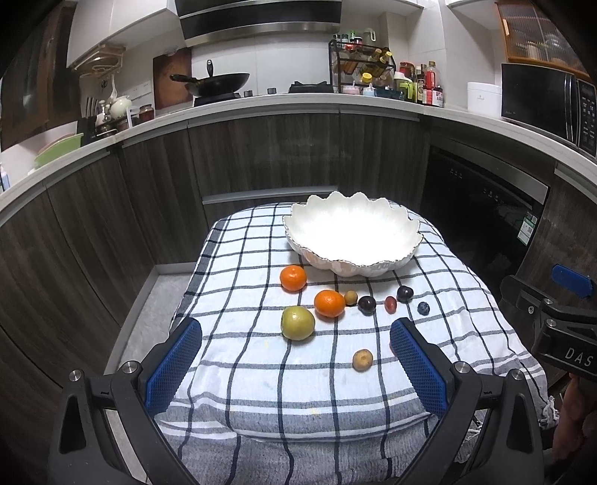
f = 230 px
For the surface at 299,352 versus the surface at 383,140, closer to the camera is the surface at 299,352.
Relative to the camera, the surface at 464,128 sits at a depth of 53.4 cm.
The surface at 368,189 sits 93.7 cm from the camera.
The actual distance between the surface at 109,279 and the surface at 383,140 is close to 126.3 cm.
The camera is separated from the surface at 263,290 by 39.0 cm.
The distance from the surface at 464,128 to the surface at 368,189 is 50.0 cm.
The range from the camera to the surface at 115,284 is 74.5 cm.
